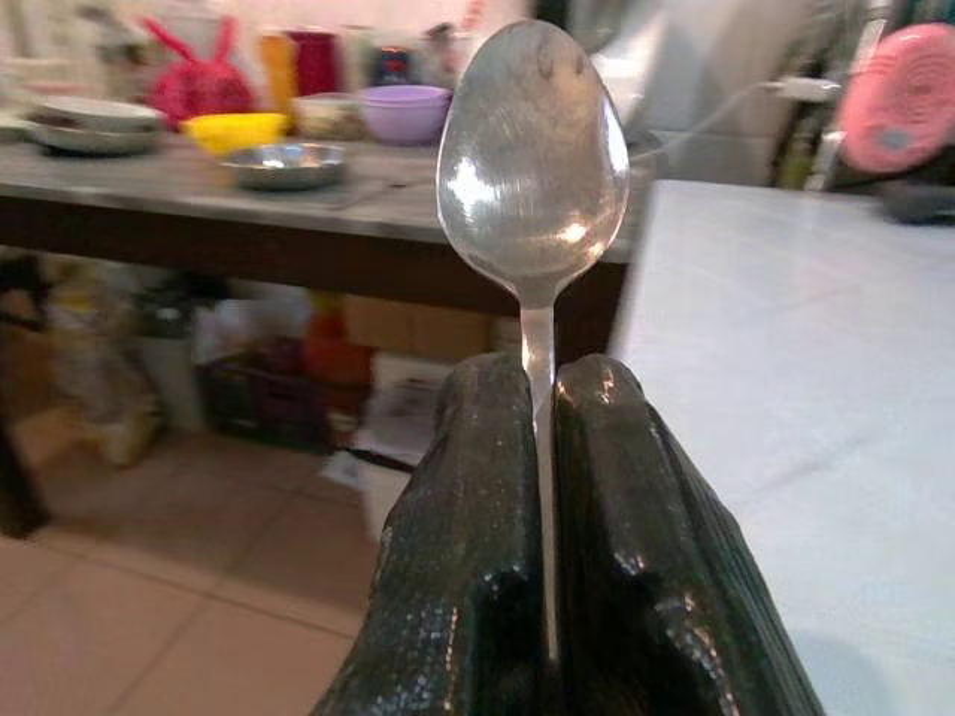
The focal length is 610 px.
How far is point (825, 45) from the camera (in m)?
0.82
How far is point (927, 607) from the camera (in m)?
0.19
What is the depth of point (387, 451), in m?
0.97
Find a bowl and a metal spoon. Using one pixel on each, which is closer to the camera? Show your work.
Bowl: at (303, 167), depth ≈ 68.5 cm
Metal spoon: at (531, 160), depth ≈ 12.0 cm
Compare the depths: 12.0 < 68.5
Closer: metal spoon
